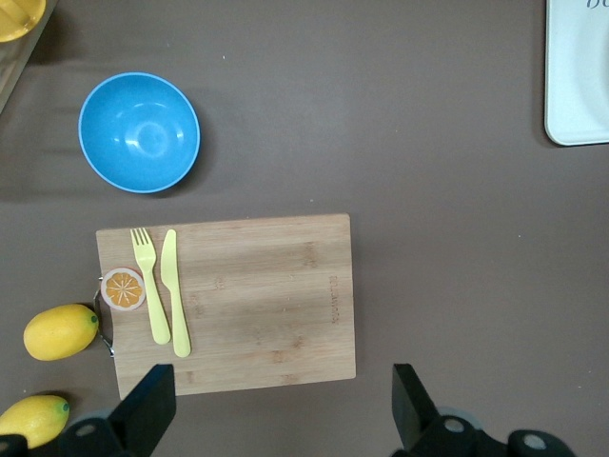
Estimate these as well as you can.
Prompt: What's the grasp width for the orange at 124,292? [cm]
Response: 5.5cm

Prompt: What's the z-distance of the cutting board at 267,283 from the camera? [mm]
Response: 496mm

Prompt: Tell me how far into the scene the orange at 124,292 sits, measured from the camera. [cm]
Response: 47.7cm

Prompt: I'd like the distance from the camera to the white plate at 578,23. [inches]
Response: 19.4in

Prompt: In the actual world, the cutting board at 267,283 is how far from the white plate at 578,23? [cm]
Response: 54.4cm

